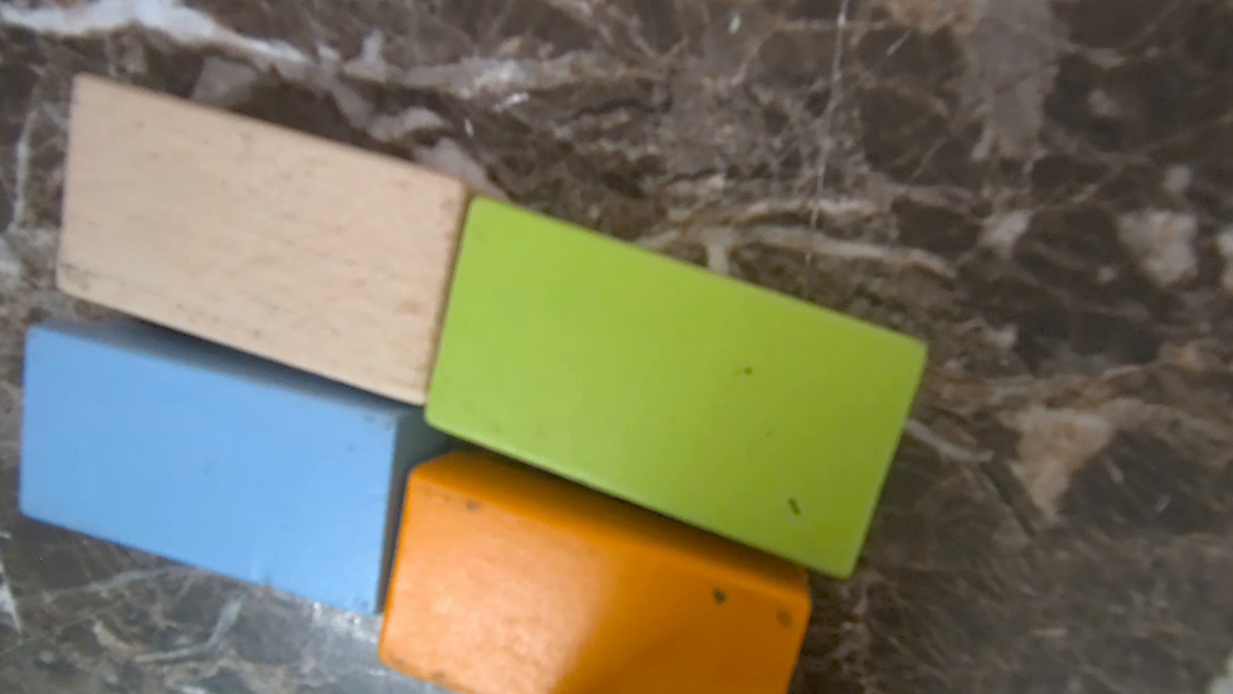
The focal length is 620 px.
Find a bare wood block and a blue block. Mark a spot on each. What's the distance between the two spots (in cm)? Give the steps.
Bare wood block: at (255, 234), depth ~ 8.4 cm
Blue block: at (208, 454), depth ~ 8.9 cm
Gap in the image plane ~ 3.0 cm
Depth gap = 8.9 - 8.4 = 0.5 cm
Straight-line distance = sqrt(gap in the image plane**2 + depth gap**2) = sqrt(3.0**2 + 0.5**2) = 3.0 cm
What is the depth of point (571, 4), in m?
0.09
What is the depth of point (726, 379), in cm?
7.7
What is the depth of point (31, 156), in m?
0.10
